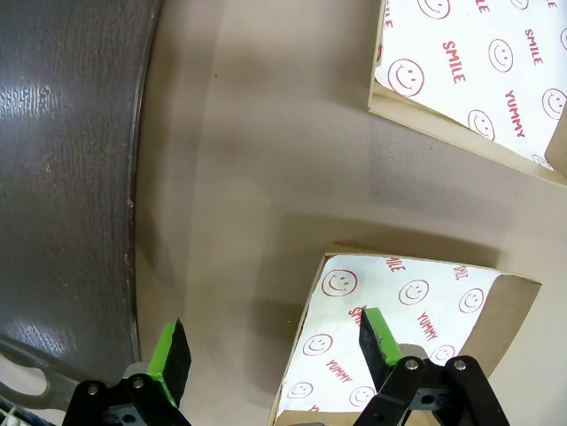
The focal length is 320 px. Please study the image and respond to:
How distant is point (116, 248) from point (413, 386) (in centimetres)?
14.7

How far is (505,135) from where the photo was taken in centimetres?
13.3

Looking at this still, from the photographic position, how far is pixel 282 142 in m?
0.142

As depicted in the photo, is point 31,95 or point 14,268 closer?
point 31,95

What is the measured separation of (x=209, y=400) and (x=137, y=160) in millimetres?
165

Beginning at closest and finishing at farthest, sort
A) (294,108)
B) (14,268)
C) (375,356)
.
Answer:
1. (375,356)
2. (294,108)
3. (14,268)

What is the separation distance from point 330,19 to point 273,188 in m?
0.083

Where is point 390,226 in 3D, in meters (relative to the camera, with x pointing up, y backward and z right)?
(-0.004, -0.157, 0.057)

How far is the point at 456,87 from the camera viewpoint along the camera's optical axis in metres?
0.129

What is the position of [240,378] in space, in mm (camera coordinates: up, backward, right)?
(-102, -189, -24)

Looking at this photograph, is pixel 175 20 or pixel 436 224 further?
pixel 436 224

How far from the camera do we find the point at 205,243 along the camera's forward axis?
15.8 centimetres

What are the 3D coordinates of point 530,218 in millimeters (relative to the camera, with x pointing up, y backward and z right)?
(0, -157, 158)

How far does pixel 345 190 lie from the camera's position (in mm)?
150

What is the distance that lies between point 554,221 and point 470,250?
0.247 feet

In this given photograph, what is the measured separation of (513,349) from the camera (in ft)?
0.637

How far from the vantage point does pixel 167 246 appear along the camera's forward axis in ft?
0.518

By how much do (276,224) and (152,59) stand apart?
99 mm

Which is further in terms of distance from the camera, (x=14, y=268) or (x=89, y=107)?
(x=14, y=268)

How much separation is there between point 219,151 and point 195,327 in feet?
0.331

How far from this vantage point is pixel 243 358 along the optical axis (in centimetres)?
18.3

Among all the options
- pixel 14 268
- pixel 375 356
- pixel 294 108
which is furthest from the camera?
pixel 14 268

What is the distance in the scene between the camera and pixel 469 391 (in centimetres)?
7.2
